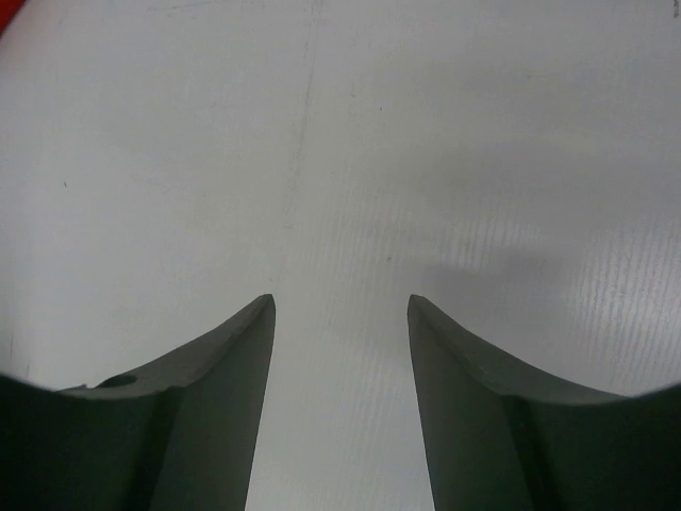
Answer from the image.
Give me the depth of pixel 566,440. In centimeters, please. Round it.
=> 5 centimeters
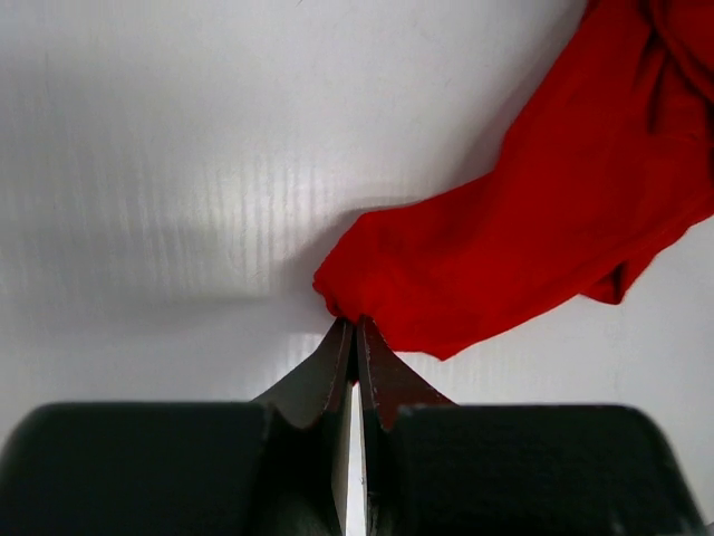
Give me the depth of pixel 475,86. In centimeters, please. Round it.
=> 19 centimeters
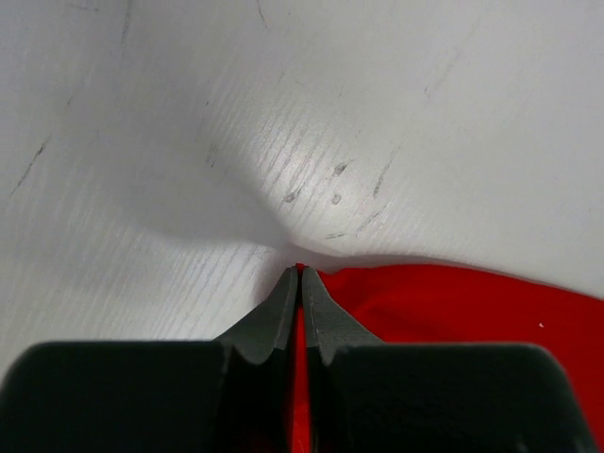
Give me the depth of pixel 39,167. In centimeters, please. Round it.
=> 13 centimeters
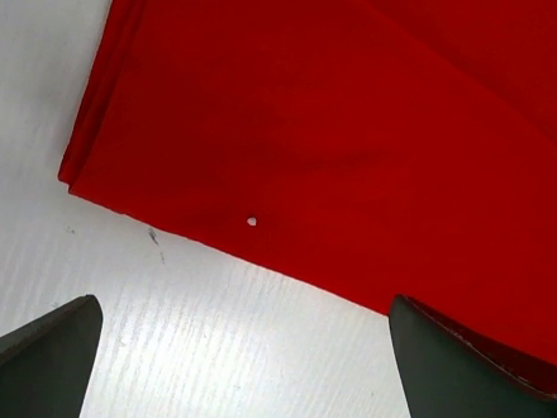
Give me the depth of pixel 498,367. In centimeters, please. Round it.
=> 9 centimeters
